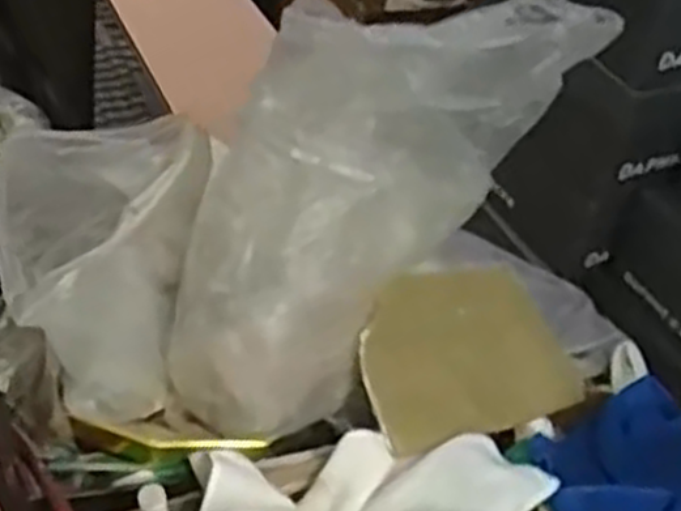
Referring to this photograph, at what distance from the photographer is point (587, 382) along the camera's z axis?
773mm

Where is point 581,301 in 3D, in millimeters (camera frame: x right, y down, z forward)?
(186, 34, 833)

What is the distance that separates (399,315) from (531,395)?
0.401 feet

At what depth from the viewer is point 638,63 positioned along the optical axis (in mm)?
732

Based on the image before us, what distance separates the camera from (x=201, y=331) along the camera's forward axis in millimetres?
649

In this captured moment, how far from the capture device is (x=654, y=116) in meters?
0.769

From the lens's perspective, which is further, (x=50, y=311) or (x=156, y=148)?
(x=156, y=148)

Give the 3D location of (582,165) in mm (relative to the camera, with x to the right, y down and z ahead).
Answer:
(182, -70, 800)

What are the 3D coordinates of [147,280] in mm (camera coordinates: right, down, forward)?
(-133, 17, 697)

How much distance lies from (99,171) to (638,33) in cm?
37.8

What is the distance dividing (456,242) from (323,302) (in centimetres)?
17.7

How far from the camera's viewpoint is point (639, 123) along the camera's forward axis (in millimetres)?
766

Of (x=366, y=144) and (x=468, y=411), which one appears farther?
(x=468, y=411)

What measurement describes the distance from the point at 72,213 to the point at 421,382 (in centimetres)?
26.8

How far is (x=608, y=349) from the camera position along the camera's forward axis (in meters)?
0.786

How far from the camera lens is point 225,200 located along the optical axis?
634 mm

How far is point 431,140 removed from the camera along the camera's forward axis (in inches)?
25.16

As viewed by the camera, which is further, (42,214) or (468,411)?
(468,411)

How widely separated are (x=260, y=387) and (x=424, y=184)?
163mm

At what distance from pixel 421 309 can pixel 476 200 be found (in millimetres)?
86

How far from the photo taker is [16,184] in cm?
65.0
